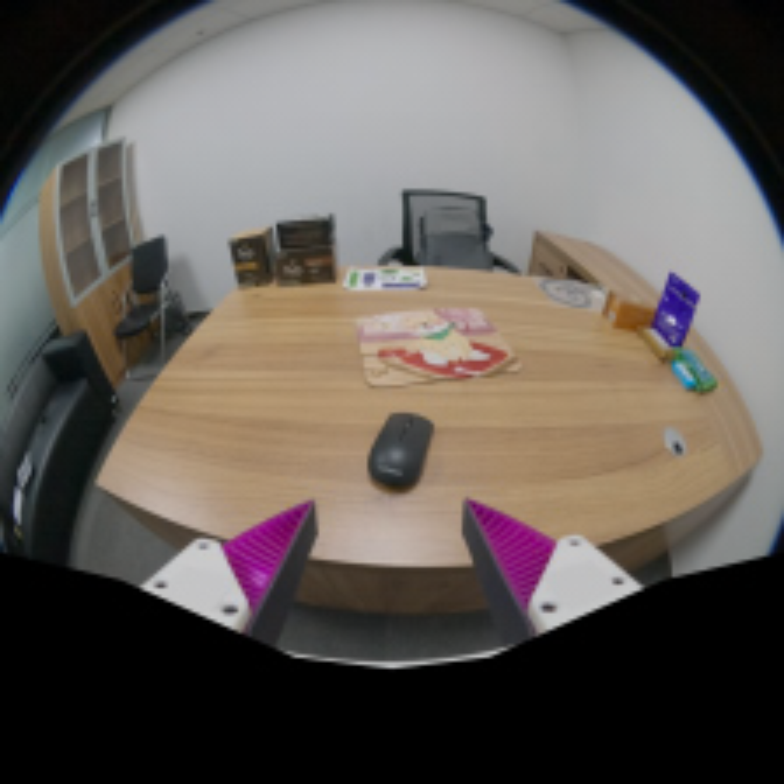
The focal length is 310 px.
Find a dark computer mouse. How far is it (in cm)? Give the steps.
Pixel: (397, 453)
Endpoints: (376, 443), (423, 456)
Size in the image = √((423 − 376)² + (456 − 443)²) = 49 px
True size ≈ 5.4 cm
Distance from the camera = focal length × true size / size in the image = 310 × 5.4 / 49 = 34.2 cm
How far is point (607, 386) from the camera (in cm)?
44.8
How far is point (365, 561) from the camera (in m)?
0.26
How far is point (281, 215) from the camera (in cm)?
163.0
